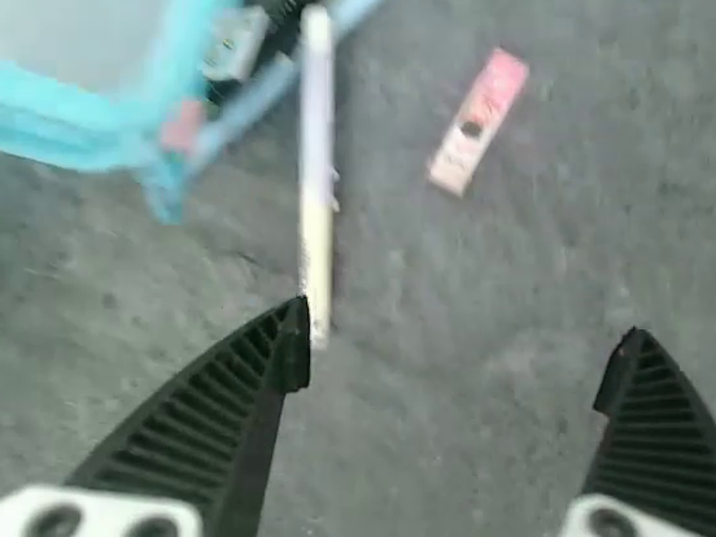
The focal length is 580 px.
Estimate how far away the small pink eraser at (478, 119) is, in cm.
24.1
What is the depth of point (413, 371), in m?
0.262
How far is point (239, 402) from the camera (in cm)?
9.7
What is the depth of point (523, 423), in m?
0.267
